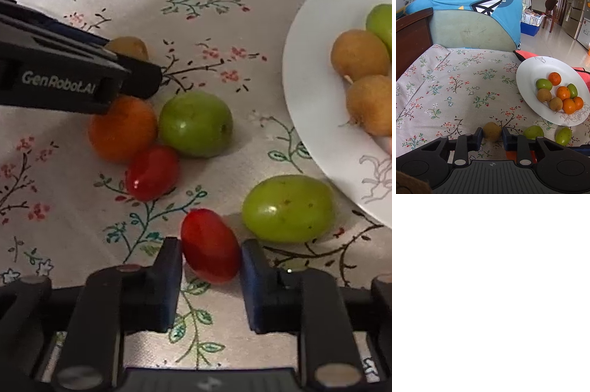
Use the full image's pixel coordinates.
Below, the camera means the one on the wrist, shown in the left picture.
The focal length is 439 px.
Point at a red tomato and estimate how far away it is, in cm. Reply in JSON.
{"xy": [211, 245], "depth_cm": 13.8}
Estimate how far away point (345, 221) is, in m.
0.17
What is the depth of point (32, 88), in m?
0.12
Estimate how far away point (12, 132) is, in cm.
23.2
